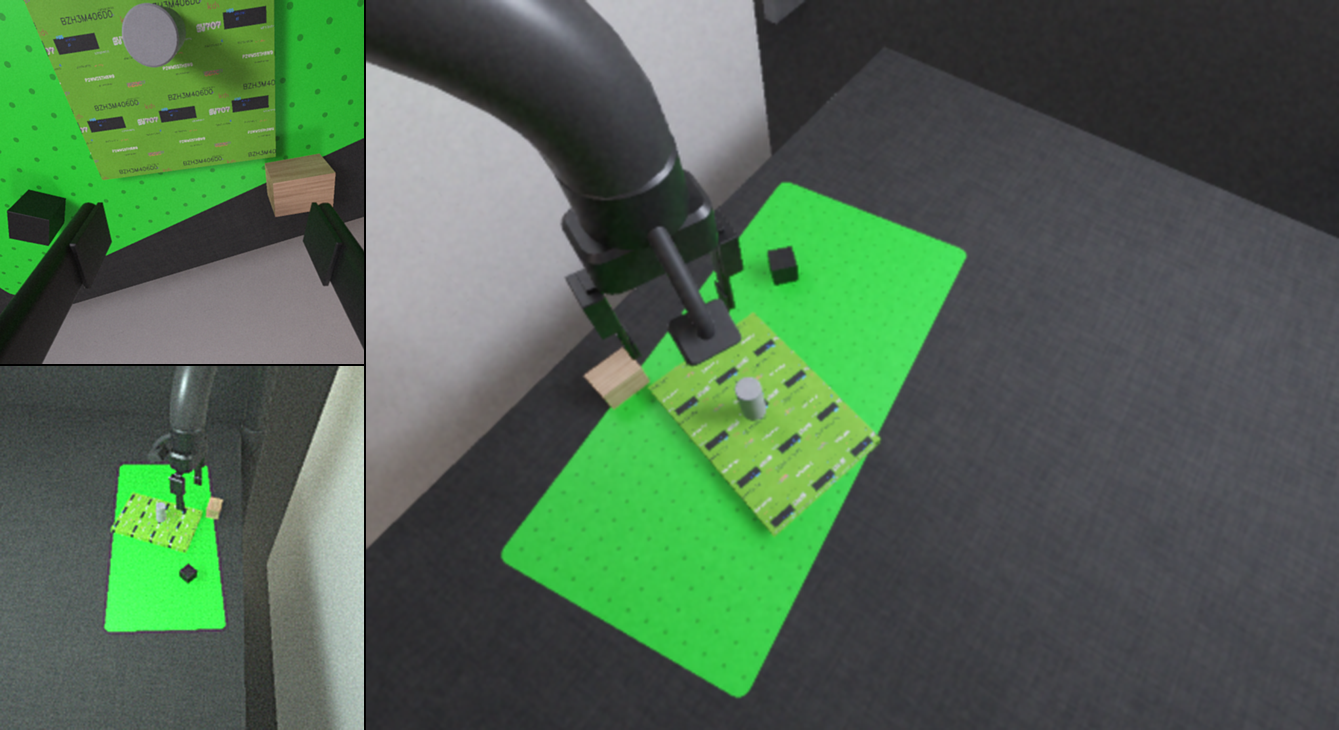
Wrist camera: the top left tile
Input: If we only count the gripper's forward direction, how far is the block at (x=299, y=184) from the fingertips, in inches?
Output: 3.2
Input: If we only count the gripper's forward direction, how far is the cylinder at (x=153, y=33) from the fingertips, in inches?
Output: 1.6
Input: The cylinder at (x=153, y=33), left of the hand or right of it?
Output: left
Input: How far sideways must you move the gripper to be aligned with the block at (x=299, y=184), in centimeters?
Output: right by 7.0
